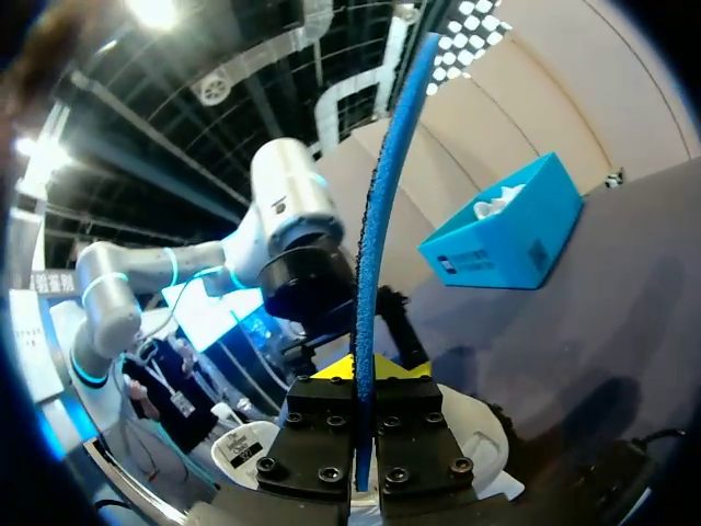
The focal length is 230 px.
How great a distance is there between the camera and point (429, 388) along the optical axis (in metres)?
0.076

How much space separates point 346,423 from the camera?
0.065 m

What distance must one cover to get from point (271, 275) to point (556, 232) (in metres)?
0.450

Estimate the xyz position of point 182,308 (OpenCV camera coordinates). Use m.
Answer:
(-1.411, 0.297, 1.343)

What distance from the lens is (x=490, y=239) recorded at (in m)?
0.341

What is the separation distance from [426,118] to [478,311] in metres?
2.216

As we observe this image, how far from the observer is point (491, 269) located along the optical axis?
0.388 metres

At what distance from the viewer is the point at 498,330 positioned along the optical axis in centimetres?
30.3

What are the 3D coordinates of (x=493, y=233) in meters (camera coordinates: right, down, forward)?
(0.203, -0.057, 0.324)

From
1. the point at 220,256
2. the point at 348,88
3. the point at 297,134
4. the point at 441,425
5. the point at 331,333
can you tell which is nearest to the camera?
the point at 441,425

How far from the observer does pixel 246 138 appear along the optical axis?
420.9 centimetres

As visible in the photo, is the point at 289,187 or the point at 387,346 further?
the point at 387,346

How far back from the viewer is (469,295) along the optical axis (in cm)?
47.8

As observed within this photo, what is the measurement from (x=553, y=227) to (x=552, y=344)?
0.769ft

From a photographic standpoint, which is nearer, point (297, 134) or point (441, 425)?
point (441, 425)

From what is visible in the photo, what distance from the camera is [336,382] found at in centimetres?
8.0

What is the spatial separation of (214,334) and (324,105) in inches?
216.07

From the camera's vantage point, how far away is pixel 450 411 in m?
0.112

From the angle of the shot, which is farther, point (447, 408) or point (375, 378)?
point (447, 408)

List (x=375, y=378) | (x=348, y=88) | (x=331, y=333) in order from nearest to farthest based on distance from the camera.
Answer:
1. (x=375, y=378)
2. (x=331, y=333)
3. (x=348, y=88)

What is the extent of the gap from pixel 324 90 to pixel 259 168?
222.22 inches

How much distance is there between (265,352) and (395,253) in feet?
4.830

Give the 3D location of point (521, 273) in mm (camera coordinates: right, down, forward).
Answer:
(255, 6, 316)
